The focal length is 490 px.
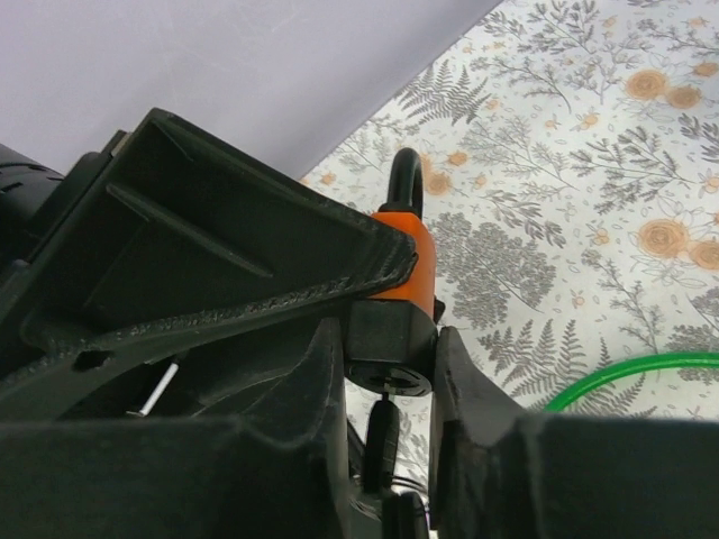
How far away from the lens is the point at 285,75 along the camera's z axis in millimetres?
613

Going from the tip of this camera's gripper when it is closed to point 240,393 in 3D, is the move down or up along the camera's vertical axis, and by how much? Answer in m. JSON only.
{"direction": "down", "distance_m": 0.022}

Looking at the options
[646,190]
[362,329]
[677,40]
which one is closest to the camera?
[362,329]

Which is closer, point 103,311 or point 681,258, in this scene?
point 103,311

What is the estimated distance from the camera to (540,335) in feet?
1.414

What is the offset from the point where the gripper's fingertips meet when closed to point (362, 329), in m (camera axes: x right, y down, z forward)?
(-0.010, -0.005, -0.030)

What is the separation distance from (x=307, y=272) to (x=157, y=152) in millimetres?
53

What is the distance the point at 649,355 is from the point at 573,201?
0.166 m

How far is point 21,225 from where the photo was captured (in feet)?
0.508

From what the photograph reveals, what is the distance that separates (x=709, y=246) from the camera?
0.396 meters

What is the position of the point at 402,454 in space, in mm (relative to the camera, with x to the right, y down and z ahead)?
(40, 170, 443)

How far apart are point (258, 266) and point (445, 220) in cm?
42.3

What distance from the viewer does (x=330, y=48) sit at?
2.027ft

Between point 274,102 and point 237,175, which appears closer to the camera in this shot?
point 237,175

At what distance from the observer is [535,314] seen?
441 mm

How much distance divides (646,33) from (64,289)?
611 mm

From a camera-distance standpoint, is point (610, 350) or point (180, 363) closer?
point (180, 363)

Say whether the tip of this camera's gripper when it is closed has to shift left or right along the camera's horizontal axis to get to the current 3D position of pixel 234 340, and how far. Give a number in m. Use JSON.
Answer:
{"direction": "left", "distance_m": 0.054}

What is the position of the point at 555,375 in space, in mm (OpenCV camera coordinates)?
(171, 93, 411)

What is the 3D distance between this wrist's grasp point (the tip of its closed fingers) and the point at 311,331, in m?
0.030

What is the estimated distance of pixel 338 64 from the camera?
0.639m

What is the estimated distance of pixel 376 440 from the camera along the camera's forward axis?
12.2 cm

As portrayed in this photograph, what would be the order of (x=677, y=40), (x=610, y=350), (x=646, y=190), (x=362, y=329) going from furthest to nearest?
(x=677, y=40) → (x=646, y=190) → (x=610, y=350) → (x=362, y=329)

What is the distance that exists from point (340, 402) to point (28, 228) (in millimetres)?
109

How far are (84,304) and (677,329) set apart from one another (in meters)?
0.420

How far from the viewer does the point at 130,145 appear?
0.428 ft

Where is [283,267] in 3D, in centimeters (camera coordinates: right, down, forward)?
(-1.9, 0.0, 12.5)
